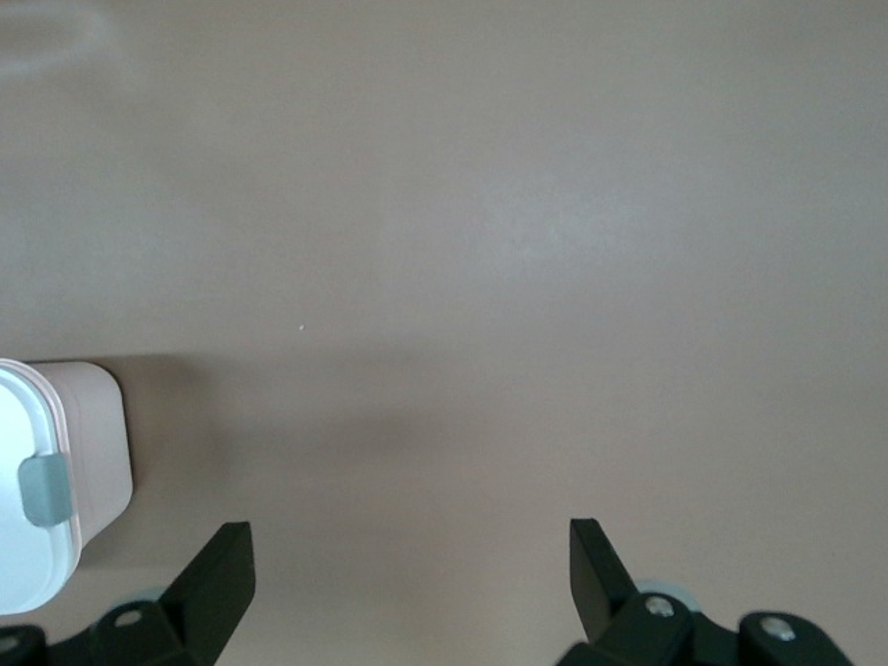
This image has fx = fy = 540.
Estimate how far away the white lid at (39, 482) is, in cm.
52.0
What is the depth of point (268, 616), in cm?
67.2
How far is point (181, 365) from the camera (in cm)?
63.9
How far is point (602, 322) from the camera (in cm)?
61.8
